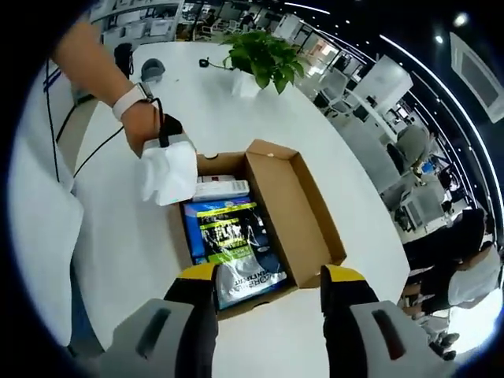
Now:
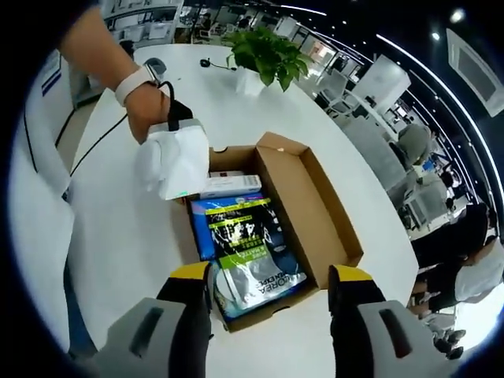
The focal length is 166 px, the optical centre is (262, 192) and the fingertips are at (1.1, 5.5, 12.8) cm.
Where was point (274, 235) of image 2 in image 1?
[258, 236]
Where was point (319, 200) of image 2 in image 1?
[306, 204]
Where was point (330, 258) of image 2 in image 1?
[313, 259]
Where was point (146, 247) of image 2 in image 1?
[144, 247]
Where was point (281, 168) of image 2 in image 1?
[269, 174]
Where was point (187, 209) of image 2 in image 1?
[181, 211]
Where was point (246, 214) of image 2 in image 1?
[233, 217]
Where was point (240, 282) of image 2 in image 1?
[226, 278]
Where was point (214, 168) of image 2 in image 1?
[206, 173]
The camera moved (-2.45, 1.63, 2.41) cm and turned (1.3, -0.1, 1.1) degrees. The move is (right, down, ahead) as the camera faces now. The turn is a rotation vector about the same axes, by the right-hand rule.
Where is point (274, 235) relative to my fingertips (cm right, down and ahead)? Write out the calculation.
Same point in image 1: (258, 236)
Lens distortion: small
Without the rotation = (258, 236) rotated by (-1.3, 0.1, -1.1) degrees = (259, 240)
Disparity in x = 259 - 274 = -15 px
Pixels from centre = 259 - 262 = -3 px
Depth = (focal length * move right - pixels from centre * move ahead) / disparity = (166 * (-2.45) - (-3) * 2.41) / (-15) = (-406.7 - (-7.23)) / (-15) = -399.47 / (-15) = 26.6 cm
Right of the camera ≈ 2.0 cm
Down from the camera ≈ 7.1 cm
From the fingertips = (right, down, depth) - fingertips = (2.0, 7.1, 26.6) - (1.1, 5.5, 12.8) = (0.9, 1.6, 13.8) cm
Between the fingers? no
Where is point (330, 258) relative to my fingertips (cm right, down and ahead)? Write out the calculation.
Same point in image 1: (313, 259)
Lens distortion: too large to triangulate
Depth ≈ 28.0 cm
Right of the camera ≈ 13.0 cm
Down from the camera ≈ 12.6 cm
From the fingertips = (right, down, depth) - fingertips = (13.0, 12.6, 28.0) - (1.1, 5.5, 12.8) = (11.9, 7.1, 15.2) cm
Between the fingers? no
